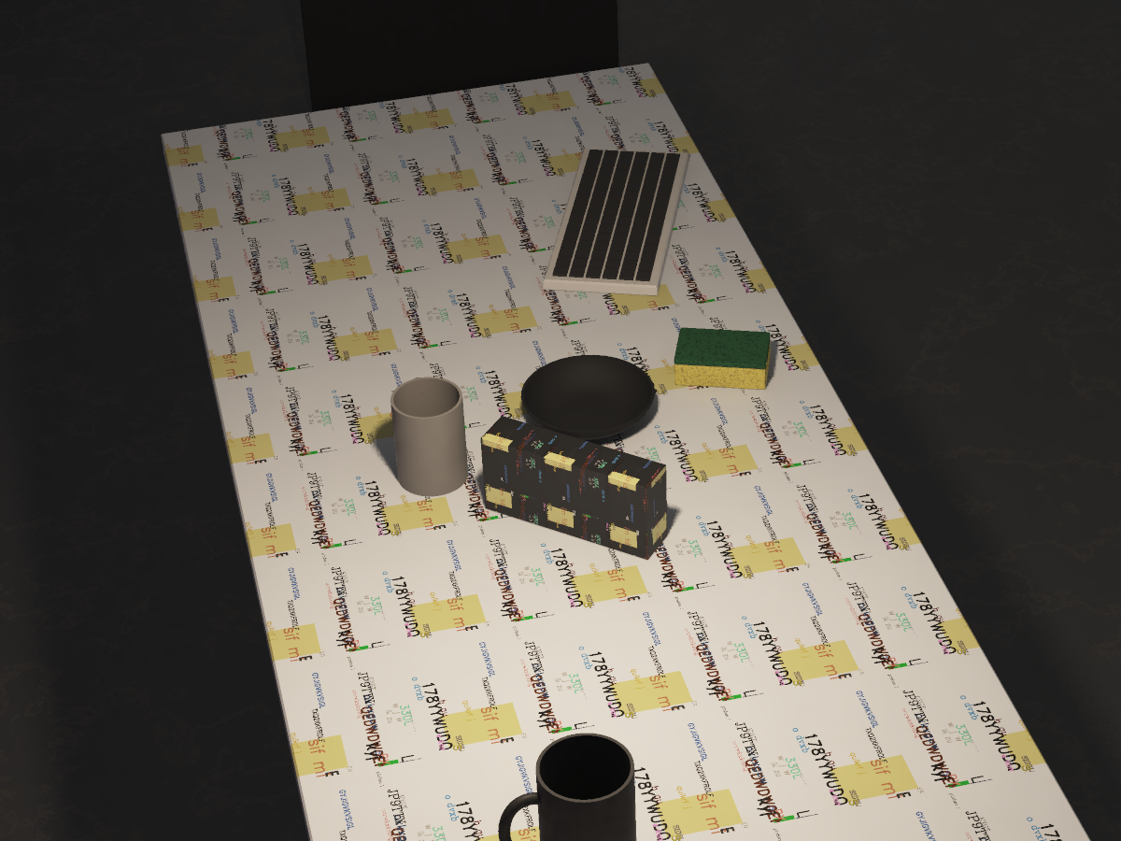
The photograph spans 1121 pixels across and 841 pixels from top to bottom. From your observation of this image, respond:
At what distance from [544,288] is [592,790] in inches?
33.37

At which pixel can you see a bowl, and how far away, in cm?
(588, 395), 262.1 cm

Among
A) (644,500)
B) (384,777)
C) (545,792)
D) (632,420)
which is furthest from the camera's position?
(632,420)

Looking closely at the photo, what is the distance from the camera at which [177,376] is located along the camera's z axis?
3987mm

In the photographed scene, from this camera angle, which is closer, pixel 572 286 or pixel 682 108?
pixel 572 286

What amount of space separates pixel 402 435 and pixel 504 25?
87.27 inches

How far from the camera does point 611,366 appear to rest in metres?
2.629

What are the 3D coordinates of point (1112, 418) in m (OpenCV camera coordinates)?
(0.850, -0.004, 3.801)

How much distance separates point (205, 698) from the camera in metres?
3.362

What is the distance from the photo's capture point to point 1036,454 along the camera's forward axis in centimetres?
373.3

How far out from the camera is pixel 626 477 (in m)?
2.364

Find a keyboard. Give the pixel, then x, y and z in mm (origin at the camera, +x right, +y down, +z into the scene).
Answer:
(617, 222), at (67, -230, 2876)

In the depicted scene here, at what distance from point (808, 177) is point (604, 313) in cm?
173.9

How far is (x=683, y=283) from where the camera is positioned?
2.798 metres

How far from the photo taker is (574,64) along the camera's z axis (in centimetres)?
463.3

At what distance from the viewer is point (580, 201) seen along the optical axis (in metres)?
2.919

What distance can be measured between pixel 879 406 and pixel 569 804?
6.400 feet

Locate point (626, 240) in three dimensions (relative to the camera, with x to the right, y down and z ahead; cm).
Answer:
(7.6, -20.8, 284.8)
